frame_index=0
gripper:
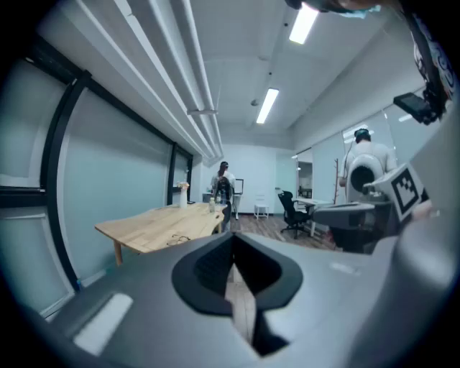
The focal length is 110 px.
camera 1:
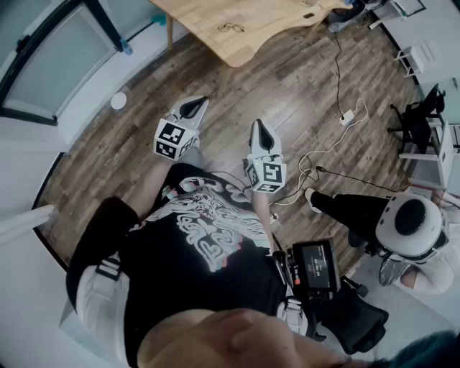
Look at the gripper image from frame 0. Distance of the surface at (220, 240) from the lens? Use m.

Roughly 0.10 m

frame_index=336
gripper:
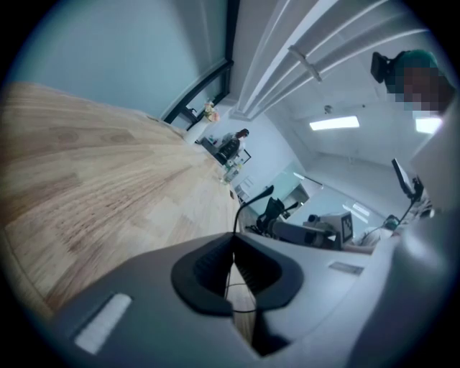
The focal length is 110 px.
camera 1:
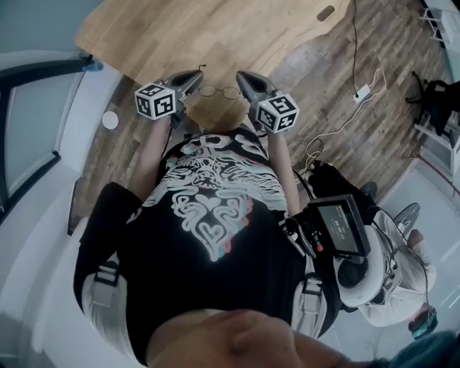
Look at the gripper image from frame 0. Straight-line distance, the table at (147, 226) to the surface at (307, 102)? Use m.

Roughly 4.17 m

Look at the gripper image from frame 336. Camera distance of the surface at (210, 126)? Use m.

Roughly 2.09 m

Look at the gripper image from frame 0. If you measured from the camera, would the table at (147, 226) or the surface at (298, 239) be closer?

The table at (147, 226)

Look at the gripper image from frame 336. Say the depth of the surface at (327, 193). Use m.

Roughly 2.45 m

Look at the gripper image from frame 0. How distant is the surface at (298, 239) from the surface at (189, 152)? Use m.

Roughly 3.22 m

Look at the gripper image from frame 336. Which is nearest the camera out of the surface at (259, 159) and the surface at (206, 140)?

The surface at (206, 140)

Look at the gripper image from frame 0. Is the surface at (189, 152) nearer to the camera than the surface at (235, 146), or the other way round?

The surface at (189, 152)

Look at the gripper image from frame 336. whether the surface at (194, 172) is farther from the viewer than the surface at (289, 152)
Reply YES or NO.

NO

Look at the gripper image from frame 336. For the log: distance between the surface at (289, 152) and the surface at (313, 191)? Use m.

Roughly 1.54 m

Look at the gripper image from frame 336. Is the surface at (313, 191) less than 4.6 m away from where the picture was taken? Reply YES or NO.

YES

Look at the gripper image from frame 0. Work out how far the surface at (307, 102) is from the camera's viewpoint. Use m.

Roughly 2.34 m

